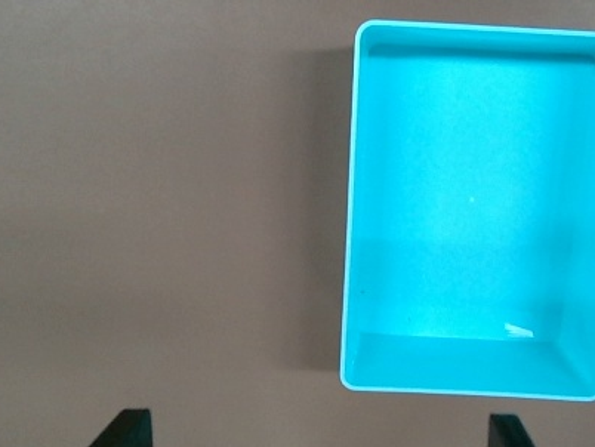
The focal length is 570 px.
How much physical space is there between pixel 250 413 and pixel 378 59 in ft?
1.316

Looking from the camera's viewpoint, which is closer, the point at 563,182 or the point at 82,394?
the point at 563,182

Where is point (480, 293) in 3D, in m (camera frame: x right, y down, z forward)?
(0.191, 0.073, 0.581)

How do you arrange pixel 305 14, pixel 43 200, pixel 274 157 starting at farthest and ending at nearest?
pixel 43 200 → pixel 274 157 → pixel 305 14

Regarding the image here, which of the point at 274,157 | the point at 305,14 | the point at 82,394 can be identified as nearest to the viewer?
the point at 305,14

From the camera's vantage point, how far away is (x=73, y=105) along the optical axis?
22.96 inches

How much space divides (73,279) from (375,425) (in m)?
0.359

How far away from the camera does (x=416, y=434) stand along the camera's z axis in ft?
2.052

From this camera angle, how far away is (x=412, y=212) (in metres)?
0.569

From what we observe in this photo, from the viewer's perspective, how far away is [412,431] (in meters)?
0.626

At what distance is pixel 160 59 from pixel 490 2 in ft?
1.037

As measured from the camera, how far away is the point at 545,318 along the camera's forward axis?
578 millimetres

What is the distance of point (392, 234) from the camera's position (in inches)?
22.74

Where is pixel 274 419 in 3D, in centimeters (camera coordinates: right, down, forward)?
(-2.4, 21.7, 64.2)

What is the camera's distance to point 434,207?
56.5cm

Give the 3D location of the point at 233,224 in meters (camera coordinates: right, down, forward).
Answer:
(-0.063, 0.001, 0.593)

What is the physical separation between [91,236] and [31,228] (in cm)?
6.1

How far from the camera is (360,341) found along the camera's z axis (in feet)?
1.941

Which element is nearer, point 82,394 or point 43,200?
point 43,200

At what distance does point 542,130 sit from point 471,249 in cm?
13.7

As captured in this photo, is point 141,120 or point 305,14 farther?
point 141,120

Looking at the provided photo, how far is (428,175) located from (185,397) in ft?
1.174

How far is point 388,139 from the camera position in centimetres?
55.4
